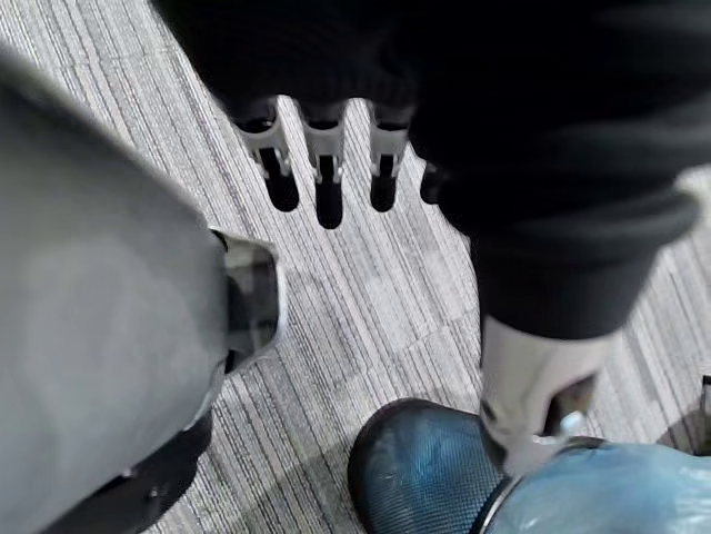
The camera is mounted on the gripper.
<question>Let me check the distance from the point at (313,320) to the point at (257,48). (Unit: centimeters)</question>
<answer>approximately 35.7 cm</answer>
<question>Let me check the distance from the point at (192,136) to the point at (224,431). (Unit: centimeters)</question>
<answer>approximately 32.6 cm</answer>
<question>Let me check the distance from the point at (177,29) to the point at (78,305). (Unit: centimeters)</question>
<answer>approximately 5.6 cm</answer>
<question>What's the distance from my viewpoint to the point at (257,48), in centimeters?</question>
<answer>approximately 6.4 cm</answer>
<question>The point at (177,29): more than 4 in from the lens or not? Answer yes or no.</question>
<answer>no</answer>
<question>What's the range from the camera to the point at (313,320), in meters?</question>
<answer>approximately 0.405 m</answer>
